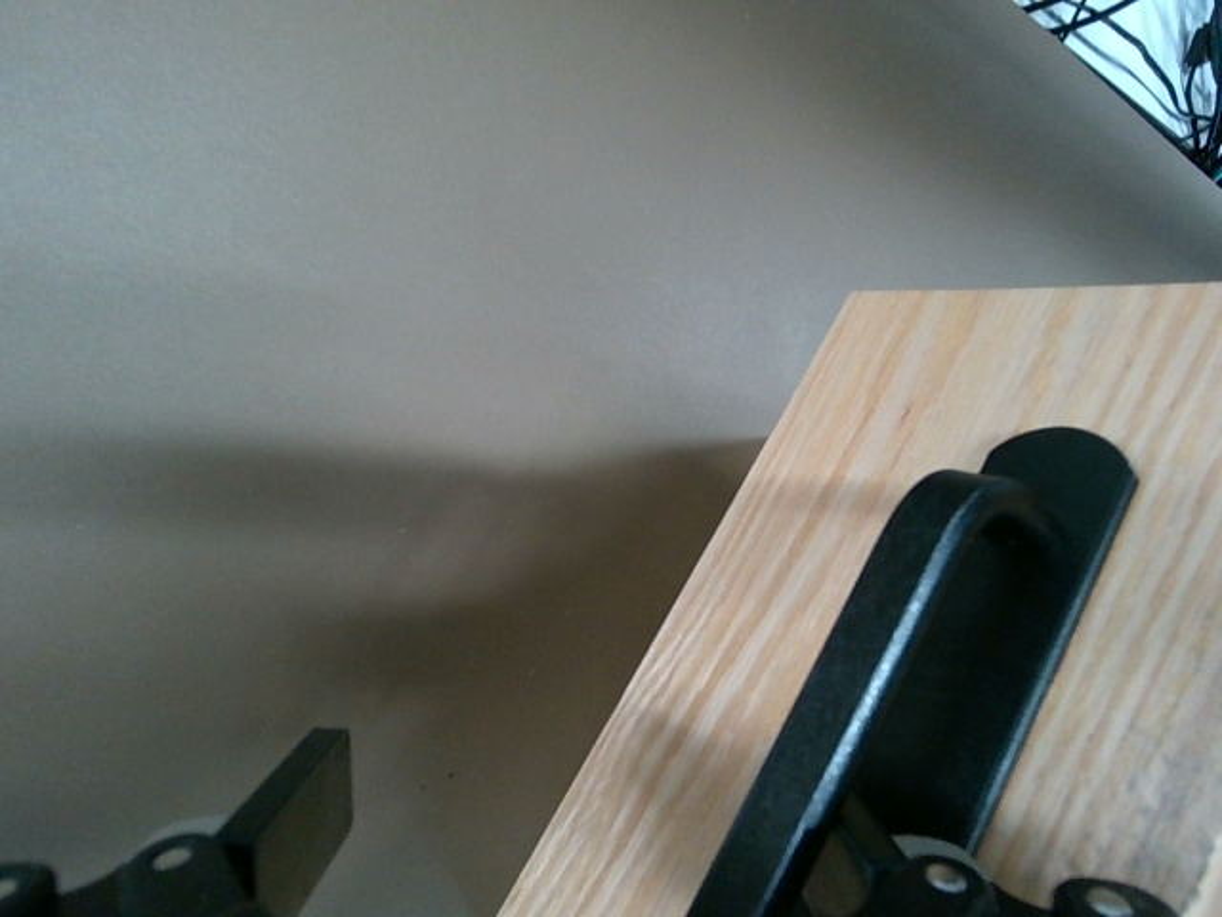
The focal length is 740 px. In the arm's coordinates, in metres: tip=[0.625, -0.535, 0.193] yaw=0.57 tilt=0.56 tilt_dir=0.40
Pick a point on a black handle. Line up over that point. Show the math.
Black handle: pixel (898, 669)
Going straight down, the gripper lands at: (561, 705)
Error right in the picture ≈ 0.033 m
Error up in the picture ≈ 0.028 m
Picture right, in the arm's axes = (cos(yaw), sin(yaw)) = (cos(0.57), sin(0.57)) = (0.842, 0.540)
Picture up, in the arm's axes = (-sin(yaw), cos(yaw)) = (-0.540, 0.842)
Move = error right × picture right + error up × picture up = 0.033 × (0.842, 0.540) + 0.028 × (-0.540, 0.842) = (0.013, 0.041) m
New position = tip + move = (0.625, -0.535) + (0.013, 0.041) = (0.638, -0.494) m
Length of the move = √(0.013² + 0.041²) = 0.043 m
Lined up to begin with (within 0.02 m)? 0.043 ≥ 0.02, so no
